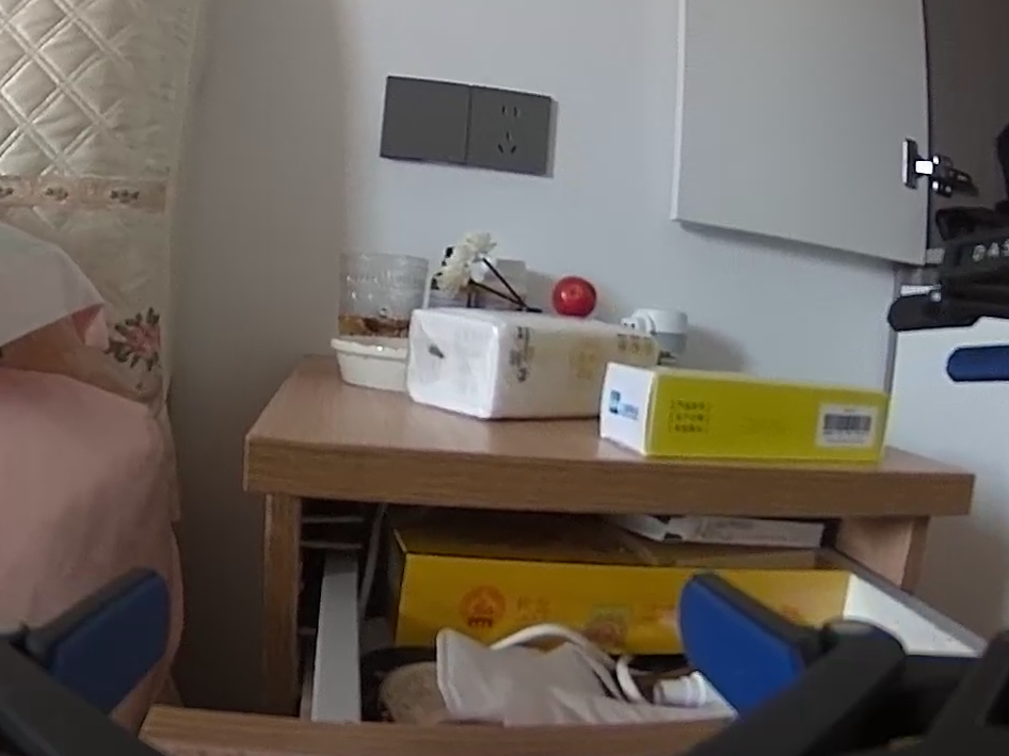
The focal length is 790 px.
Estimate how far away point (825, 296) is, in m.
0.857
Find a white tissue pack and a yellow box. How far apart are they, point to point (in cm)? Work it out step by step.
White tissue pack: pixel (495, 365), depth ≈ 43.0 cm
Yellow box: pixel (685, 413), depth ≈ 36.7 cm
Offset in the image plane ≈ 9.1 cm
Depth offset = 43.0 − 36.7 = 6.3 cm
Straight-line distance = √(offset in the image plane² + depth offset²) = √(9.1² + 6.3²) = 11.1 cm
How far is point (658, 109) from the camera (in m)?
0.802
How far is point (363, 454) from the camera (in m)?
0.342
